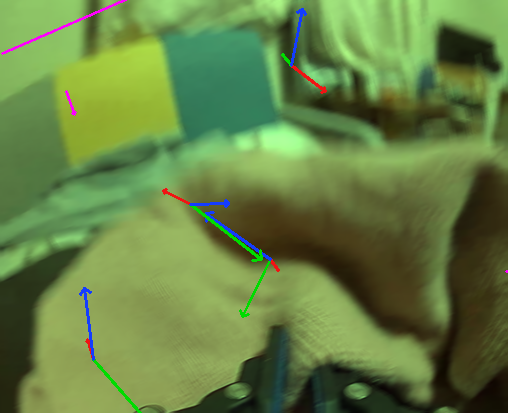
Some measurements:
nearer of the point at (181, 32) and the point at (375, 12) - the point at (181, 32)
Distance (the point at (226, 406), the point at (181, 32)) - 1.3 m
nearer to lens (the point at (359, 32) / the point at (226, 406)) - the point at (226, 406)
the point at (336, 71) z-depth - 1.4 m
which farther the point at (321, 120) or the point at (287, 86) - the point at (287, 86)
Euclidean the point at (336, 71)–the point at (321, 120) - 0.7 m
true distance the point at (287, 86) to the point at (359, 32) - 0.6 m
